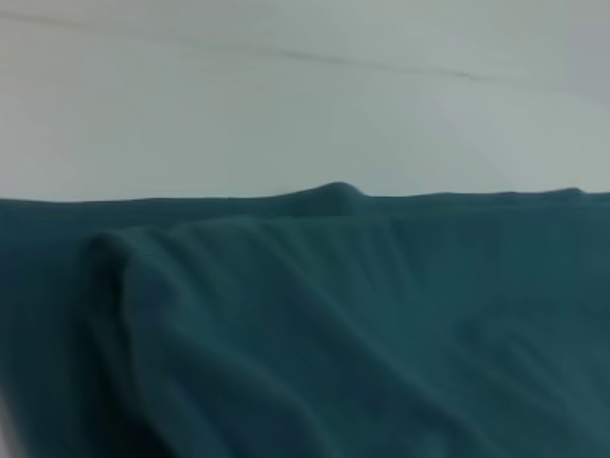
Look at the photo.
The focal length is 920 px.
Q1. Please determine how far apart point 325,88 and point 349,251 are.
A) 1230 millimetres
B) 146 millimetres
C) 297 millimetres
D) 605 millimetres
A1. B) 146 millimetres

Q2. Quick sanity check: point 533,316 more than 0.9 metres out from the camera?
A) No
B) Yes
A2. A) No

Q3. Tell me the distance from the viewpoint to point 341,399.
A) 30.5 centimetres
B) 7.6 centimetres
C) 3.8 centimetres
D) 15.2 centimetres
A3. A) 30.5 centimetres

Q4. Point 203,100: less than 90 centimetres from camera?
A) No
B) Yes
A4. B) Yes

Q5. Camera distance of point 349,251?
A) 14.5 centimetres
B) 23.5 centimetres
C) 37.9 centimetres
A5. C) 37.9 centimetres

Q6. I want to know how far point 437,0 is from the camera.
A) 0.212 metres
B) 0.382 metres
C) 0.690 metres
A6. C) 0.690 metres

